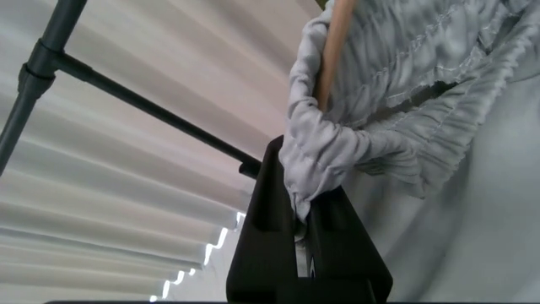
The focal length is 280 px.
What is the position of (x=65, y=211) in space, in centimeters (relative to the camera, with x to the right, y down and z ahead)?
(-99.5, 28.9, 133.2)

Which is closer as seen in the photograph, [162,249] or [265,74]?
[265,74]

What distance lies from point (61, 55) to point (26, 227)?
1.353m

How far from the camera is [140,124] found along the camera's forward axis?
1206 millimetres

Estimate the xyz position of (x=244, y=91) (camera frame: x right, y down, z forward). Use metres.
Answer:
(-0.109, -0.287, 1.283)

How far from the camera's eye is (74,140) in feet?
3.812

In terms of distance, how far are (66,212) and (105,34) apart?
90.8 centimetres

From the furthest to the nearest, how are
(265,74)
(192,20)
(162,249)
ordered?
(162,249) > (265,74) > (192,20)

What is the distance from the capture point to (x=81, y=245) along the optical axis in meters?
1.459

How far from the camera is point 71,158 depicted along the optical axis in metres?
1.196

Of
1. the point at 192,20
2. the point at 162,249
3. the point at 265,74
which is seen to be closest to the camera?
the point at 192,20

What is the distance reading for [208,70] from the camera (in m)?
1.170

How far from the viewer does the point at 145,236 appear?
1607 millimetres

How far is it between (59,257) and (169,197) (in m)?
0.681

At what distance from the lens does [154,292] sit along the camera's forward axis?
201.0cm

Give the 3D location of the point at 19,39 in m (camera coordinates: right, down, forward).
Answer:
(-0.812, -0.373, 0.889)

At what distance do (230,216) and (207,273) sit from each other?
0.419m

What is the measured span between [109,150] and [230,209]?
747 mm

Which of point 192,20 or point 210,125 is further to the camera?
point 210,125

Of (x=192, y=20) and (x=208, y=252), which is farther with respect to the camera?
(x=208, y=252)

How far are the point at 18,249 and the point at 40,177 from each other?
46.7cm

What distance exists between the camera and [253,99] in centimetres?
132.0

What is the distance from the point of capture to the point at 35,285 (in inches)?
61.13
